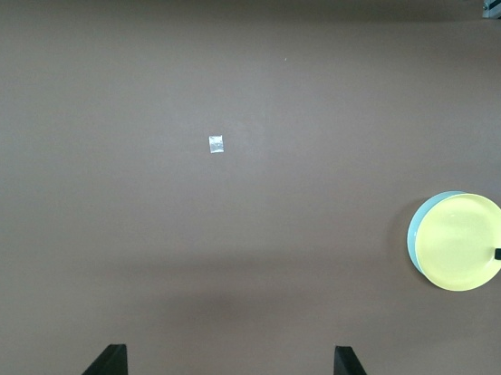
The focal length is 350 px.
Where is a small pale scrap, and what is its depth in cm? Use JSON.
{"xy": [216, 140], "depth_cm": 59.6}
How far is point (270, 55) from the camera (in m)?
0.584
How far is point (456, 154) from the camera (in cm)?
61.3
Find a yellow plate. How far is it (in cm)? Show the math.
Position in the image: (459, 235)
Endpoints: (462, 194), (462, 290)
Size in the image = 290 - 194 = 96 px
Physical size: about 16.7 cm
Depth = focal length * physical size / size in the image = 350 * 16.7 / 96 = 60.9 cm
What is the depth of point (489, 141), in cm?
61.3
